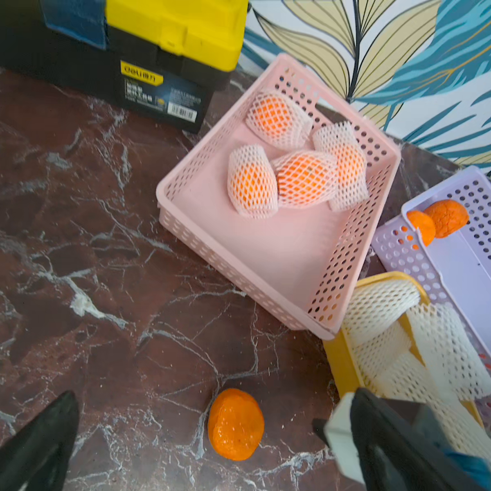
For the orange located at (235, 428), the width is 6.0 centimeters.
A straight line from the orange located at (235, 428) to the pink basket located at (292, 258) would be 23.1 centimeters long.
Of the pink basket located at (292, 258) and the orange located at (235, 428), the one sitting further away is the pink basket.
